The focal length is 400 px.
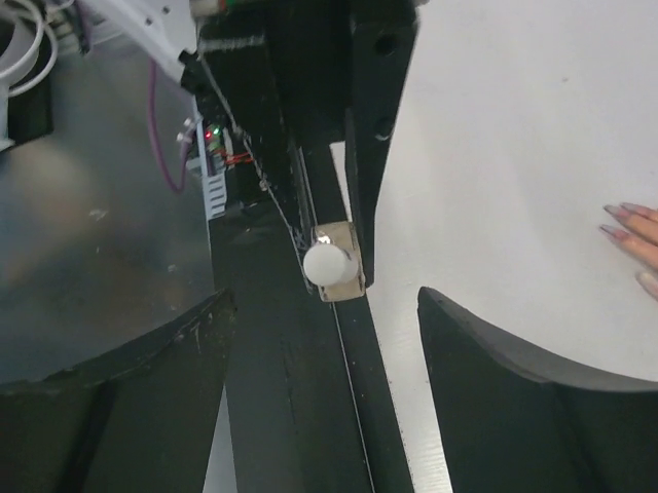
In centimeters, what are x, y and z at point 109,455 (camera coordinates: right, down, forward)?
(-3.6, 3.3, 6.5)

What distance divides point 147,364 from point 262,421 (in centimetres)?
34.9

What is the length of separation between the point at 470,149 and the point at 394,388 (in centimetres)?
26.7

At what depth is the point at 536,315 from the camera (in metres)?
0.377

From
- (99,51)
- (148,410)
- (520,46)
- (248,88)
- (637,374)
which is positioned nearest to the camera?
(148,410)

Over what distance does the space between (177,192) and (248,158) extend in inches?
3.98

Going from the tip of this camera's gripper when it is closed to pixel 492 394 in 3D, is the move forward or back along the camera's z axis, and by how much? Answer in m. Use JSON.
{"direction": "back", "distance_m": 0.065}

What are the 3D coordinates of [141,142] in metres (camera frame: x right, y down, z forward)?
(-0.257, -0.149, 0.542)

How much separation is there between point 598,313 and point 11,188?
74.6 centimetres

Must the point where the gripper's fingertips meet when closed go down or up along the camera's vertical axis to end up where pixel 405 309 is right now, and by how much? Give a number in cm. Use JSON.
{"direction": "down", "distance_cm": 4.1}

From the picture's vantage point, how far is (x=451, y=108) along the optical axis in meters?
0.459

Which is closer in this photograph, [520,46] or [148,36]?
[148,36]

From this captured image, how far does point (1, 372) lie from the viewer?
1.574 ft

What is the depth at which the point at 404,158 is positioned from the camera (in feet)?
1.487

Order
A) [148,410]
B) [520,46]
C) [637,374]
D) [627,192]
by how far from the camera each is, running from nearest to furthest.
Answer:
1. [148,410]
2. [637,374]
3. [627,192]
4. [520,46]

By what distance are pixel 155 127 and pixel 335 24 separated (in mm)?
483

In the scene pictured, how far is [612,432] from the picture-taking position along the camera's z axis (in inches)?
2.06

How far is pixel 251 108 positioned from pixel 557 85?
42.8 centimetres

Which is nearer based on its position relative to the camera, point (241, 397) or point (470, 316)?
point (470, 316)

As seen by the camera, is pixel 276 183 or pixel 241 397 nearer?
pixel 276 183

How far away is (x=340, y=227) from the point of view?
179 millimetres

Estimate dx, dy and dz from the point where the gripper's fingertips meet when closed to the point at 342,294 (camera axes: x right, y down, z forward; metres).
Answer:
(0.007, 0.001, 0.031)

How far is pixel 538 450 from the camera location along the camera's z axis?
0.067 meters

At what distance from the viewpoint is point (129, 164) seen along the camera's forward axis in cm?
53.5

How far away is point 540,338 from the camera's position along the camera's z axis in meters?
0.370

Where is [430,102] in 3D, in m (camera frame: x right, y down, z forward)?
(0.117, -0.175, 0.467)

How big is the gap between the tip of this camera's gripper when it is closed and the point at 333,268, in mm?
14
